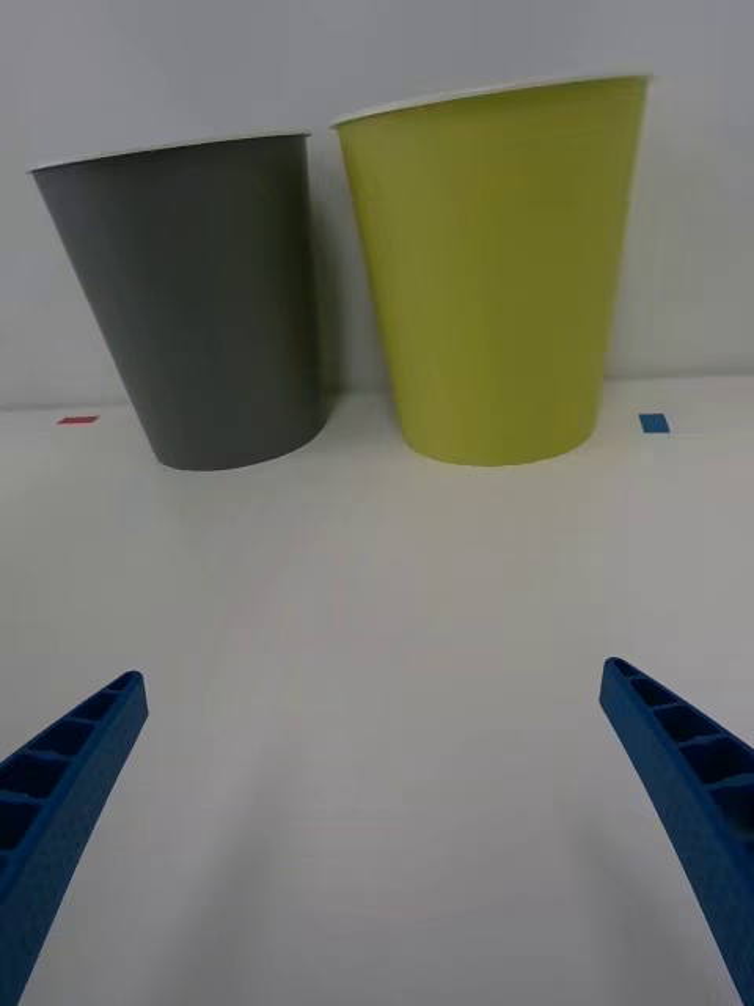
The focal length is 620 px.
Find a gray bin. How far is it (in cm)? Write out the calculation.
Position in the image: (203, 288)
Edge pixels: (167, 149), (206, 468)
Size in the image = √((206 - 167)² + (468 - 149)²) = 321 px
Actual size ≈ 22.7 cm
Distance = focal length · actual size / size in the image = 620 · 22.7 / 321 = 43.8 cm
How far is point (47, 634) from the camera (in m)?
0.34
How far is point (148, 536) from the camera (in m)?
0.42
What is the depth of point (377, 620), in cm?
31.7
